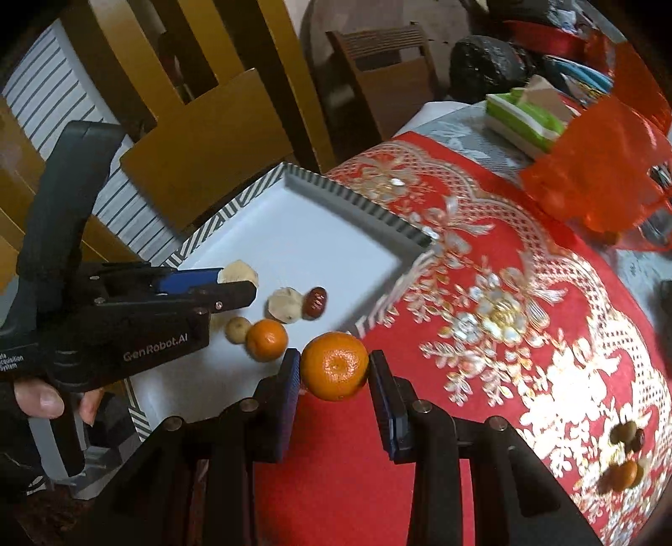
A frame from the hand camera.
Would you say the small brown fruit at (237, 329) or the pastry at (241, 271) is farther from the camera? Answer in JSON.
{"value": "small brown fruit"}
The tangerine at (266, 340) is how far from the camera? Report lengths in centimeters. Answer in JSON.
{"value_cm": 20}
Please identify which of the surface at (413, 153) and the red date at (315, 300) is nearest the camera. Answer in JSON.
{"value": "red date at (315, 300)"}
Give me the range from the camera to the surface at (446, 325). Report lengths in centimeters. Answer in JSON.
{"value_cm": 20}
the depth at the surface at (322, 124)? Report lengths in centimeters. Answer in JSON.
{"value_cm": 70}
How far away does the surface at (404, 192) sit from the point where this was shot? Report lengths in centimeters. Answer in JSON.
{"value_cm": 28}
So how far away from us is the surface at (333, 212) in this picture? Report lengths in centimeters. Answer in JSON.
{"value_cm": 29}
